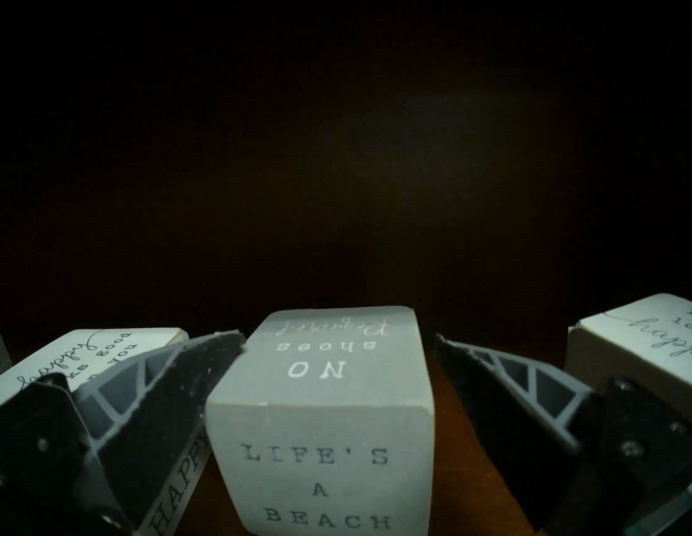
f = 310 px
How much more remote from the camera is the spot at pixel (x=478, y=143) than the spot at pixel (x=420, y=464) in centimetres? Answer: 17cm.
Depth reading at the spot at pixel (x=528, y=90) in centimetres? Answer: 24cm.
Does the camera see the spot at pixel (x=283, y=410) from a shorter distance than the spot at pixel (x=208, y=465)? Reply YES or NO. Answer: YES.
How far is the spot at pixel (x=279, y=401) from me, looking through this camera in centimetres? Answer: 8cm.
